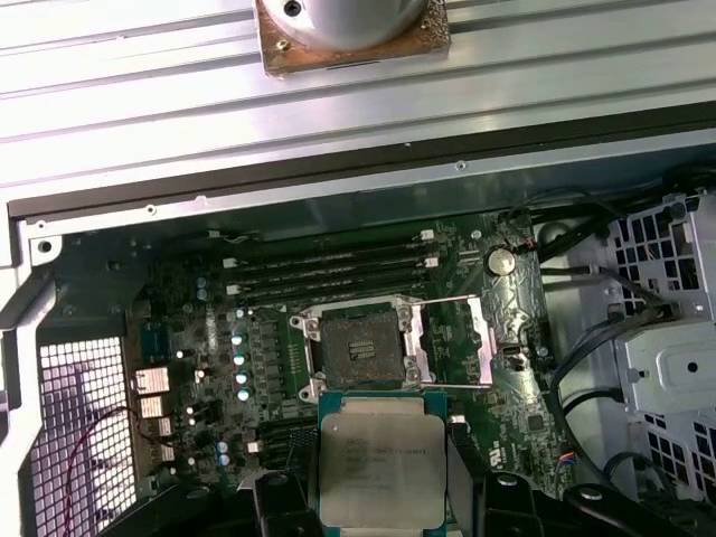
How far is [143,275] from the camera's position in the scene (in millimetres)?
297

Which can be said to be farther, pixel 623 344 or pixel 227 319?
pixel 227 319

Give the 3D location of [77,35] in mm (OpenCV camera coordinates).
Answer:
(-235, -201, 371)

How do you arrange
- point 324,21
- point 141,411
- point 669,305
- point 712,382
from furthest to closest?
point 324,21, point 141,411, point 669,305, point 712,382

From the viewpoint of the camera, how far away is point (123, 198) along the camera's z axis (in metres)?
0.19

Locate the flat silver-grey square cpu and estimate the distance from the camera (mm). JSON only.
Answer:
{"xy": [380, 465], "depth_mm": 154}

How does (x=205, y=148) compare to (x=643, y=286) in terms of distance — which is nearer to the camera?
(x=643, y=286)

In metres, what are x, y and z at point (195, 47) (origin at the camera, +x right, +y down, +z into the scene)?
(-0.135, -0.190, 0.371)

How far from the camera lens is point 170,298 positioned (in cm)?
34.1

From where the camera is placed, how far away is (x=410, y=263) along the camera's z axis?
336mm

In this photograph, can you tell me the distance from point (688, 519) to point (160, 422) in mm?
340

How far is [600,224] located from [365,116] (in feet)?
0.67

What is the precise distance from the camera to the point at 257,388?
33.4 cm

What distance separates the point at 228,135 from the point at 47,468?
262 mm

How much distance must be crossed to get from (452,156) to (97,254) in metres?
0.19

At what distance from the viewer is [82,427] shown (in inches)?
9.92

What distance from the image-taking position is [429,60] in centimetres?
37.0

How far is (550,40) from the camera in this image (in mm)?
368
